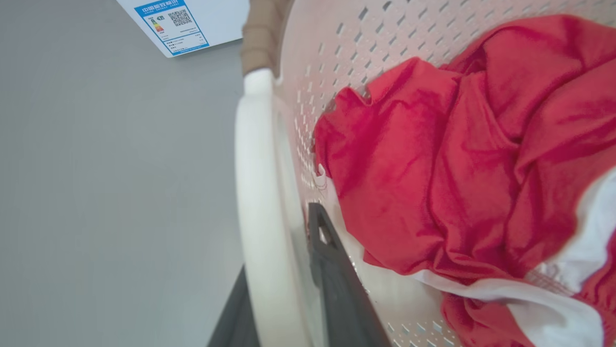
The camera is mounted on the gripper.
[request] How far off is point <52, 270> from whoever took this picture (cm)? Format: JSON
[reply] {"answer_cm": 19.0}
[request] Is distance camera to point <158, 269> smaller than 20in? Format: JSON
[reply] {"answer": true}
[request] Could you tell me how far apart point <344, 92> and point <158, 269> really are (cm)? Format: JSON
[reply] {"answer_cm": 19.0}
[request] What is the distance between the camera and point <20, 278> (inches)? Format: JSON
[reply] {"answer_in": 7.5}
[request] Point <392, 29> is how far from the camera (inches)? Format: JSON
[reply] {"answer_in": 5.6}
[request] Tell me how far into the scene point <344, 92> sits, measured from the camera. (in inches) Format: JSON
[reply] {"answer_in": 6.5}
